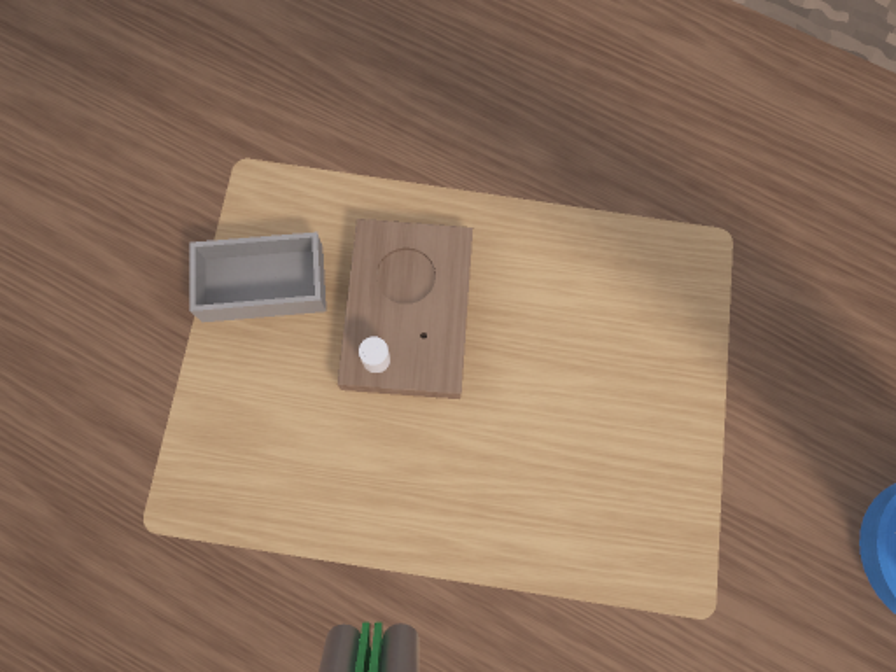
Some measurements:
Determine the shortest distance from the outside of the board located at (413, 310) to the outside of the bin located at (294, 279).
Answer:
about 1.5 cm
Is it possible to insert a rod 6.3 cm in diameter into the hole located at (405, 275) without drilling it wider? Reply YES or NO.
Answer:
NO
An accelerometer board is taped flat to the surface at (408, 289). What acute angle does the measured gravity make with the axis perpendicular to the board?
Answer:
about 0 deg
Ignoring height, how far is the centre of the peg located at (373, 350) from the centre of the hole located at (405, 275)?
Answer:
about 5.7 cm
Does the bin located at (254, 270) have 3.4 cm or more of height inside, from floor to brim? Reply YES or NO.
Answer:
NO
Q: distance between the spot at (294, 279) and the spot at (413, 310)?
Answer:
about 8.3 cm
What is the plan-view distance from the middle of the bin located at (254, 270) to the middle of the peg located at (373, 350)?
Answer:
about 9.4 cm
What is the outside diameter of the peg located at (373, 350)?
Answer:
about 1.7 cm
